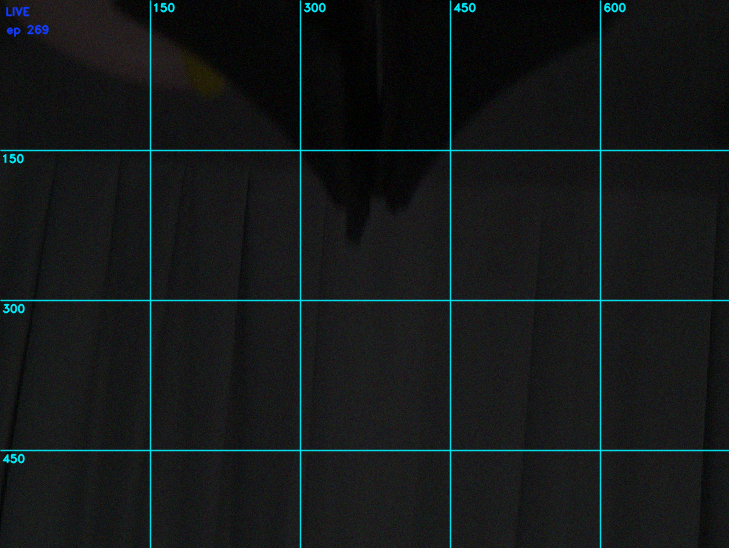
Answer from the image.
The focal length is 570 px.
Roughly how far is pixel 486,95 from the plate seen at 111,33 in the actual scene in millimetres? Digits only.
515
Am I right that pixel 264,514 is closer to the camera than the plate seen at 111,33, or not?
no
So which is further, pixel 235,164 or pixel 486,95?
pixel 235,164
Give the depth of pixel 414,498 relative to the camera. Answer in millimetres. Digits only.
768
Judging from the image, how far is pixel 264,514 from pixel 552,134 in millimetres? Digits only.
606
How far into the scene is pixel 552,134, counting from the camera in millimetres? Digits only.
667
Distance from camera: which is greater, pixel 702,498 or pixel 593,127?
pixel 702,498
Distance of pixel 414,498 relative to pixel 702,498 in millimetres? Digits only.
391
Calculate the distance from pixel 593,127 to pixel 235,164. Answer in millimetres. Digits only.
486
